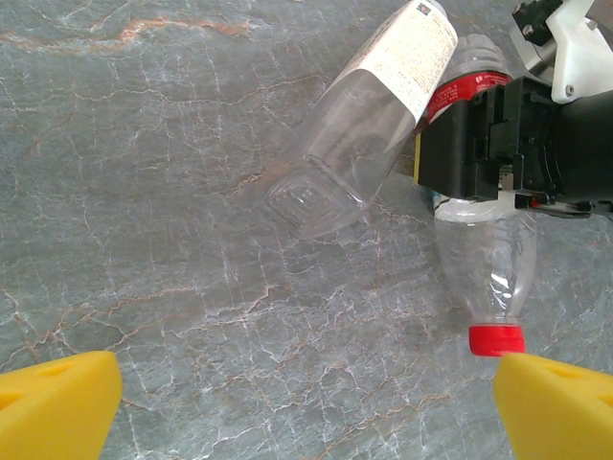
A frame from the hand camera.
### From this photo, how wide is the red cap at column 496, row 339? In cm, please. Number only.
1.9

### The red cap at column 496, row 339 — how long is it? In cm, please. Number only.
3.3

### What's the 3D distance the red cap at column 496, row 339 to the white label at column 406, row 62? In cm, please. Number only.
17.4

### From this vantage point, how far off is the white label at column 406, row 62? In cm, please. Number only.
21.0

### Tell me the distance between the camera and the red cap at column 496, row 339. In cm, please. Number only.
23.0

